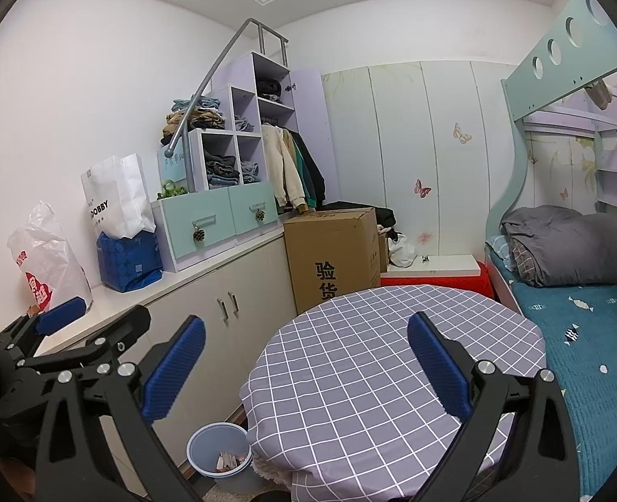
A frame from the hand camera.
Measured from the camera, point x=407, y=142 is 1.57 meters away.
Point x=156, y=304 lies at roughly 0.71 meters from the camera.
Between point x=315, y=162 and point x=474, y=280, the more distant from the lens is point x=315, y=162.
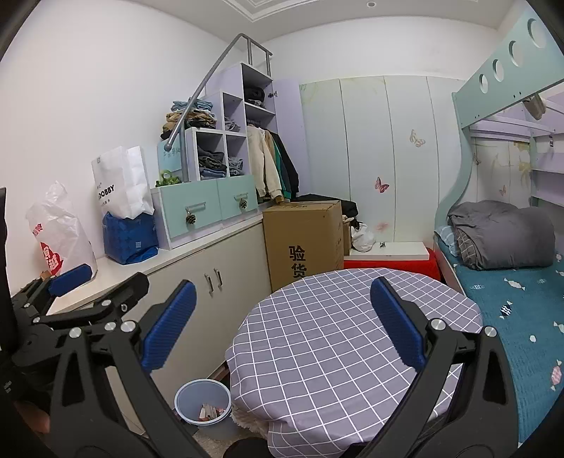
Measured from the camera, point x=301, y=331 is 0.43 meters away.
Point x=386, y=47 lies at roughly 1.33 meters from the camera.
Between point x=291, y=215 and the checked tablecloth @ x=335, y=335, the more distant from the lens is point x=291, y=215.
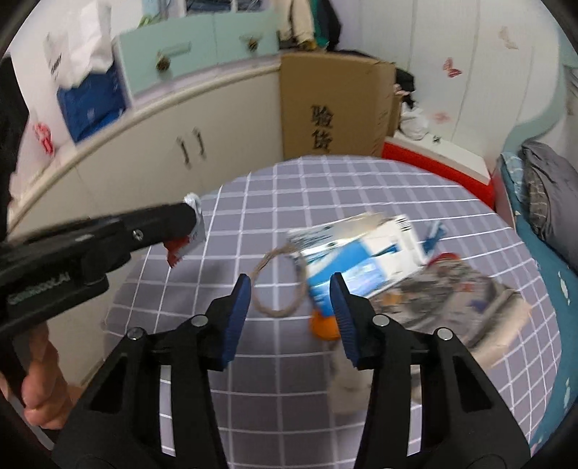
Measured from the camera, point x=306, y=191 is 0.29 meters away.
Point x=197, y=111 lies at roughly 0.65 meters from the camera.
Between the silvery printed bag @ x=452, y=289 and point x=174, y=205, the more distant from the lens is the silvery printed bag @ x=452, y=289.
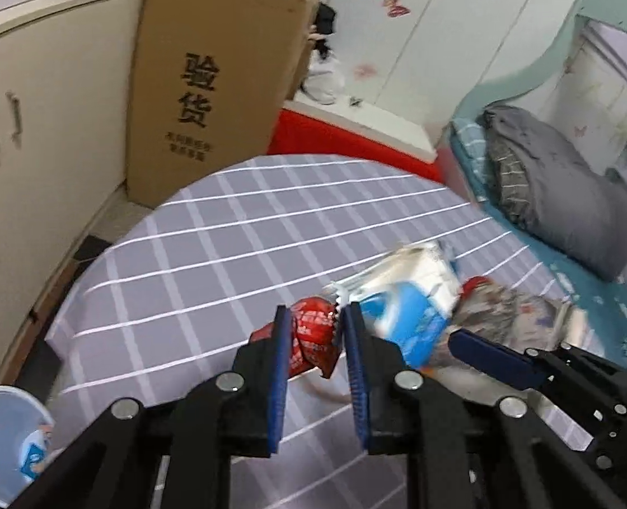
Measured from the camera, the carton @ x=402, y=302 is 0.23 meters away.
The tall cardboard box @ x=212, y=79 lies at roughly 0.81 meters from the camera.
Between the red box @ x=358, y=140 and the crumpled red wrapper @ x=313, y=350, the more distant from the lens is the red box.
